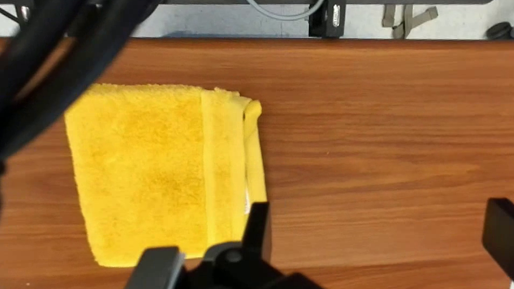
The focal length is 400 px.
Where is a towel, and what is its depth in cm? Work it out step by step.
Position in the image: (143, 175)
Edges: (75, 177), (263, 167)
Span in the image = √((263 − 75)² + (177 − 167)²) = 188 px
Actual span ≈ 16.2 cm
Depth = focal length × actual span / span in the image = 400 × 16.2 / 188 = 34.5 cm
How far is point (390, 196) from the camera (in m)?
0.430
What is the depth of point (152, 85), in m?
0.338
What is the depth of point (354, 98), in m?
0.381
